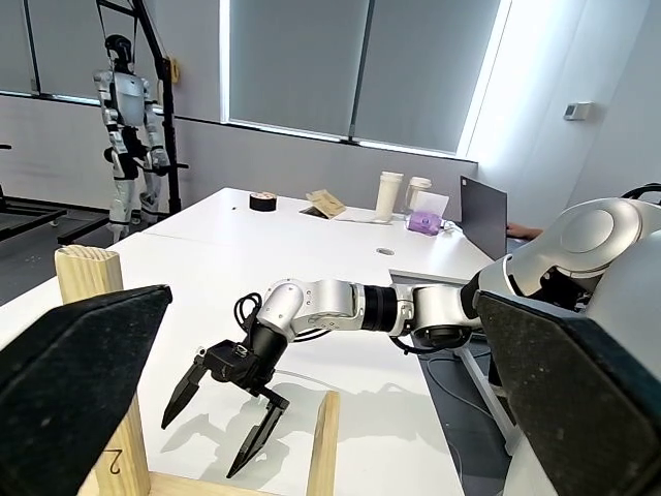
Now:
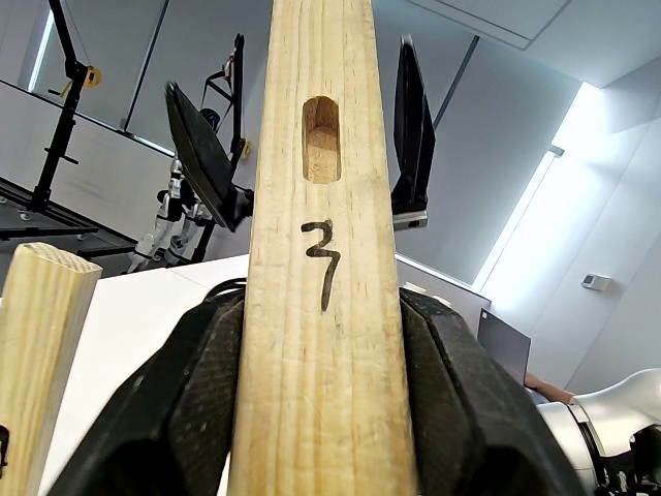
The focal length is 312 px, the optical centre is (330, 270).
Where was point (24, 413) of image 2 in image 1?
hidden
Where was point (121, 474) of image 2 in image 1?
on the gripper
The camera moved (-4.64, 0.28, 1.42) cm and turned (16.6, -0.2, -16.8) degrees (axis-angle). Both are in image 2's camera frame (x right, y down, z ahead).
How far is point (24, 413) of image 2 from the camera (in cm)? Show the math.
In image 1: hidden, so can't triangulate
Depth ≈ 16.9 cm
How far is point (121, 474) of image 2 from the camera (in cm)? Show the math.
In image 1: it moves with the camera, so can't triangulate
Depth ≈ 5.1 cm
